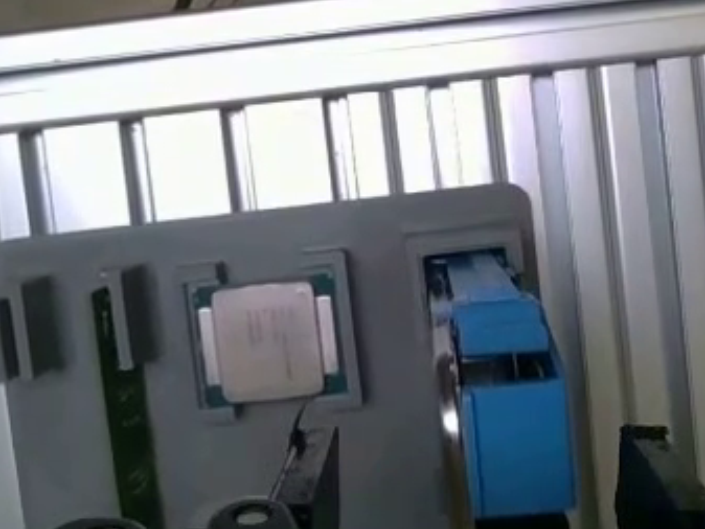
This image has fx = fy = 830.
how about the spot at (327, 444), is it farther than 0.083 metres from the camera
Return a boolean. true
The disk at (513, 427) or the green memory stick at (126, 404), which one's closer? Closer: the disk
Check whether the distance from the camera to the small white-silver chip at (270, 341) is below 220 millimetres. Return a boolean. false
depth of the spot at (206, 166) 33 centimetres or so.
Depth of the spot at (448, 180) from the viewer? 32 centimetres or so.
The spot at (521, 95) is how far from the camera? The camera is 32 centimetres from the spot at (521, 95).
